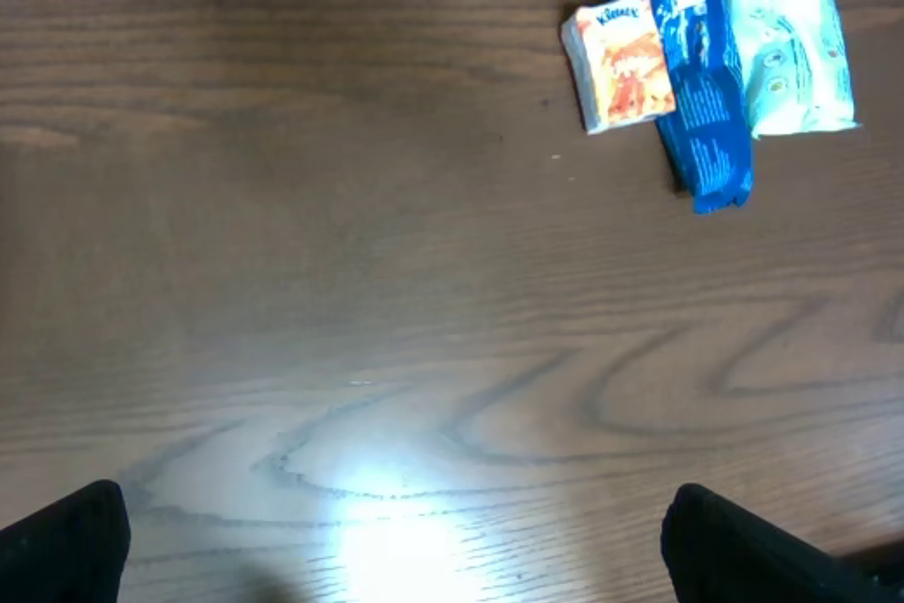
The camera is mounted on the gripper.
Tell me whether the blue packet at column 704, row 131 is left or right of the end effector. right
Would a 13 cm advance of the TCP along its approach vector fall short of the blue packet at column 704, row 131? yes
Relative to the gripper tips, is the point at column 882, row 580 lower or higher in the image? lower
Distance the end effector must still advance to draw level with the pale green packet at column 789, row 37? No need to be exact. about 35 cm
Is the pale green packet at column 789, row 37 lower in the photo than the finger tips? no
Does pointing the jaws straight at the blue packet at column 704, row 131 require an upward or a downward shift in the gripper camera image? up
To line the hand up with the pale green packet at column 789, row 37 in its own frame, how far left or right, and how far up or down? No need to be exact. 26 cm right; 7 cm up
